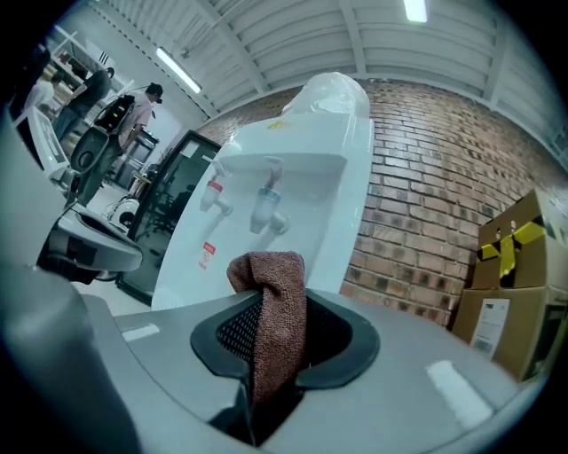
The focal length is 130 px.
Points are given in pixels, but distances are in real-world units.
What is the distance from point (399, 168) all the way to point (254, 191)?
2.180ft

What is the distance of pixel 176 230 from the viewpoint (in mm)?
222

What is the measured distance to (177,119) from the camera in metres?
2.167

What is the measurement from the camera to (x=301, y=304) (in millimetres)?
77

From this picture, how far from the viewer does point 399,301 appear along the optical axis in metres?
0.335

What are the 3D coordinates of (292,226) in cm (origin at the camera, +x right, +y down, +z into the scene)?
(0.8, 0.4, 16.7)

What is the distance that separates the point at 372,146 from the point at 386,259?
434 millimetres

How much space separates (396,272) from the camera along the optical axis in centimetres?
37.5

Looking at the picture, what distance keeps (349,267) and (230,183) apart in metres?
0.464

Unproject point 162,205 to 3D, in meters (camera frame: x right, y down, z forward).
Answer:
(-0.670, -0.098, 0.575)

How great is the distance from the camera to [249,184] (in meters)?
0.225

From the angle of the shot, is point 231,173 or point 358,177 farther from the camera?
point 231,173

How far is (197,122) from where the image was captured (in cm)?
251.2

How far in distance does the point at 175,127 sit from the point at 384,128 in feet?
13.176

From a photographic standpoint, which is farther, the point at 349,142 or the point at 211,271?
the point at 211,271

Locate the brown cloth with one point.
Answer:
(275, 324)

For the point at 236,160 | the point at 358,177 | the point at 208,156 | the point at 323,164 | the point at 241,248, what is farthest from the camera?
the point at 208,156

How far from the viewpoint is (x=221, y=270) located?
184 mm
